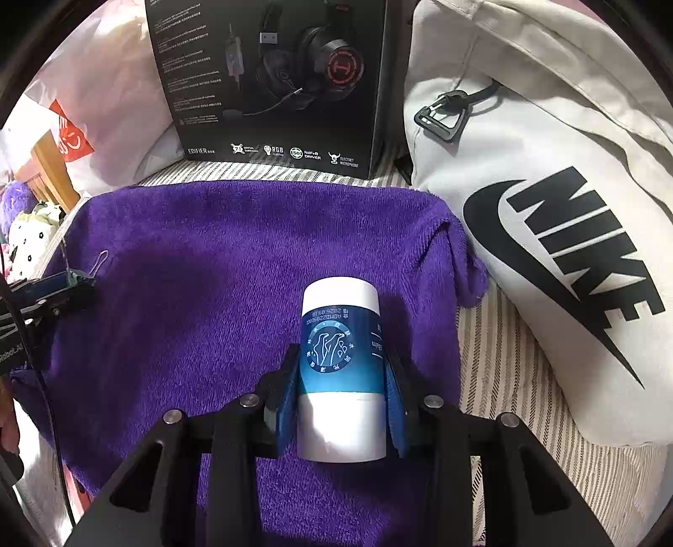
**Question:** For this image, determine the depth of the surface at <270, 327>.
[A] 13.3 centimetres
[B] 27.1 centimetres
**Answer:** A

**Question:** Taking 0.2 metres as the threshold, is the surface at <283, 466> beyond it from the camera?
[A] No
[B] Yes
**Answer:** A

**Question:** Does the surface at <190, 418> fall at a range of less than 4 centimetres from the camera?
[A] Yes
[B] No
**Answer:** B

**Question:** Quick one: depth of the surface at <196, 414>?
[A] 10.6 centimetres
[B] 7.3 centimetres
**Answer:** A

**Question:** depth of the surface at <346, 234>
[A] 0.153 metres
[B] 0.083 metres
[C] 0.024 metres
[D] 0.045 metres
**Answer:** A

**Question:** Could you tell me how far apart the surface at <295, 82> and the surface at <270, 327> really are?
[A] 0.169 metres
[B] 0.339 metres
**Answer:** A

